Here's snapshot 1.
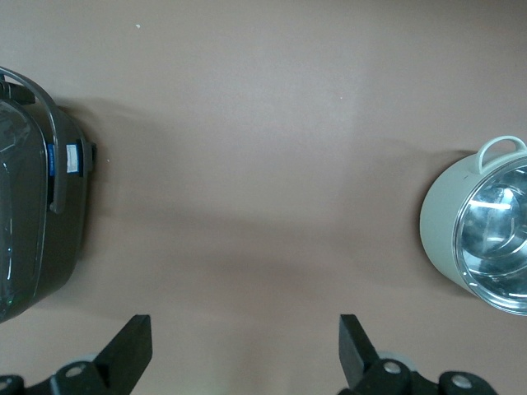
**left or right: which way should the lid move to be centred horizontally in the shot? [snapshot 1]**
right

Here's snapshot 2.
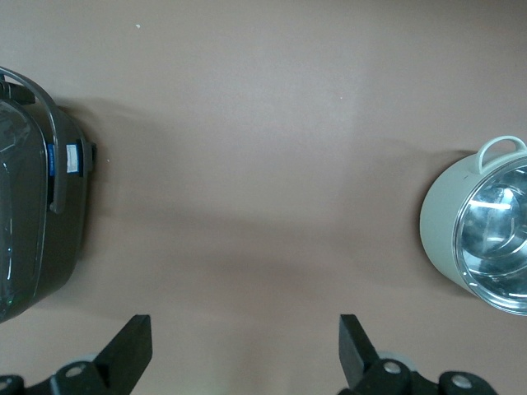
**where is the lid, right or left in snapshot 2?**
left

